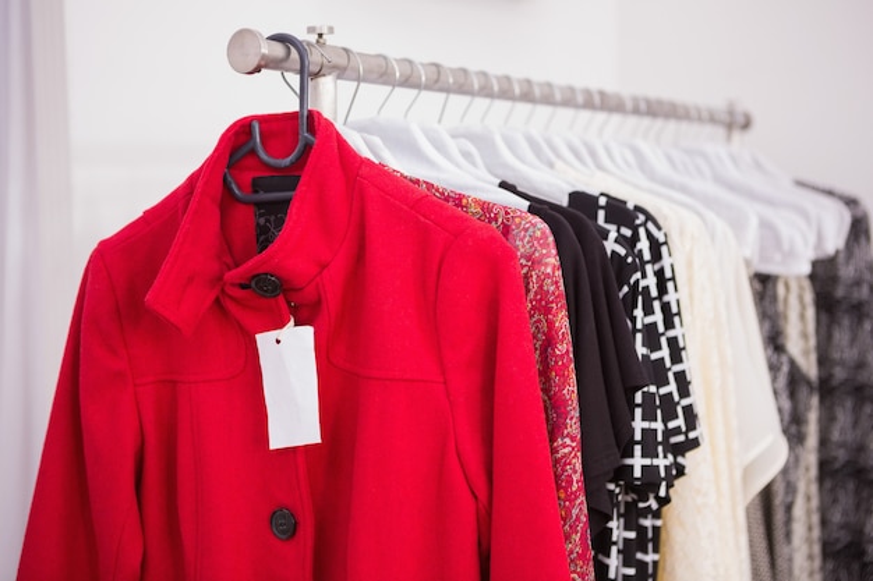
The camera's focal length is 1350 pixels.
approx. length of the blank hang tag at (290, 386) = 9.9 cm
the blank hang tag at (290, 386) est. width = 4.3 cm
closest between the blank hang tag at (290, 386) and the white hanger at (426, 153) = the blank hang tag
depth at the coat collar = 118.0 cm
